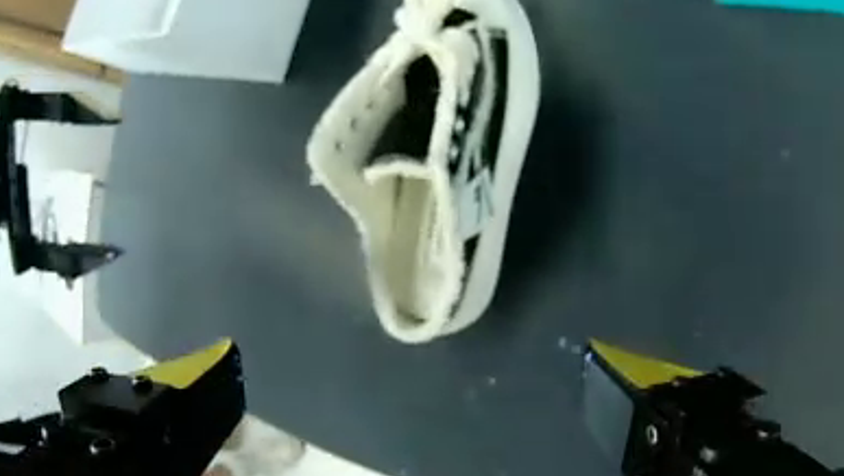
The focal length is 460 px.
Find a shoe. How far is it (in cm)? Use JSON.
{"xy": [402, 164], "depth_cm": 26.1}
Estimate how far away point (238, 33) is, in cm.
38.3
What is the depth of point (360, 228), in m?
0.298
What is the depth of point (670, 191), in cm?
26.3
